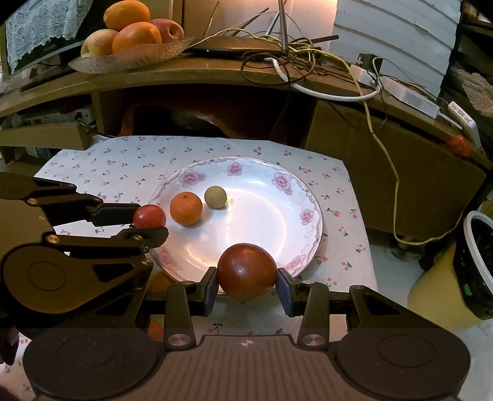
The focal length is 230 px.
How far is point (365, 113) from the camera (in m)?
0.302
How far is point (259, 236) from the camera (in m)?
0.244
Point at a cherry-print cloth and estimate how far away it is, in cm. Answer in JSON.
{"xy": [125, 169], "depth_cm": 31.9}
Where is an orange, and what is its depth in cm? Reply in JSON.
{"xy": [185, 206], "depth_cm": 23.1}
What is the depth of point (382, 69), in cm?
35.5
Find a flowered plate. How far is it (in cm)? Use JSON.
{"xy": [271, 210], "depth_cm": 26.5}
